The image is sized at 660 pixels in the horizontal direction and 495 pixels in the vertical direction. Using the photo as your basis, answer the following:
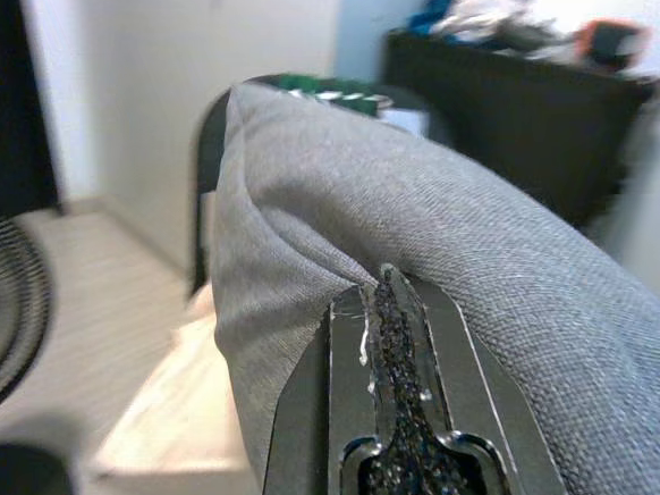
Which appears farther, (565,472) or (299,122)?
(299,122)

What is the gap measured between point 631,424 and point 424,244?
5.2 cm

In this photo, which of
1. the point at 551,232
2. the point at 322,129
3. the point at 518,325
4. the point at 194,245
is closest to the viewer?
the point at 518,325

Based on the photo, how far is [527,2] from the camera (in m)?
0.908

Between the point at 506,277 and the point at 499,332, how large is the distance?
0.047ft

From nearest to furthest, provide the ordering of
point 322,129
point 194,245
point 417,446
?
point 417,446, point 322,129, point 194,245

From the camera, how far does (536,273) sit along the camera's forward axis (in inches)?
3.78

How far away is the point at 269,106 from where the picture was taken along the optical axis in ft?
0.774

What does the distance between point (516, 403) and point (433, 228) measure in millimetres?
52

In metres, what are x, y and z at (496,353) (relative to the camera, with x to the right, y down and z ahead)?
(0.030, 0.019, 0.082)

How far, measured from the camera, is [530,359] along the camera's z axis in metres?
0.079

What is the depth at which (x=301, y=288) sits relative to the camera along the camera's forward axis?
0.416 feet

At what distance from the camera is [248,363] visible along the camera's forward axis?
14.3 cm

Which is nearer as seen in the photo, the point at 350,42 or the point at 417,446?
the point at 417,446

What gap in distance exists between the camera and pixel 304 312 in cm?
12.3

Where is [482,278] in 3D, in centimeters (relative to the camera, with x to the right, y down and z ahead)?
(3.2, 0.7, 9.4)

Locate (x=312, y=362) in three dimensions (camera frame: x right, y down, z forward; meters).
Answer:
(-0.003, 0.019, 0.075)

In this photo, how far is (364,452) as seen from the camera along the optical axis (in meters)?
0.060

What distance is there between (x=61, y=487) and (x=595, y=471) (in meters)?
1.020

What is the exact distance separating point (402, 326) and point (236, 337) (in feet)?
0.285

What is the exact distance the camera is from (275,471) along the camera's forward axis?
59 millimetres

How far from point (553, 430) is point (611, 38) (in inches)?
36.73

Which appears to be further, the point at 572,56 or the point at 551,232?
the point at 572,56
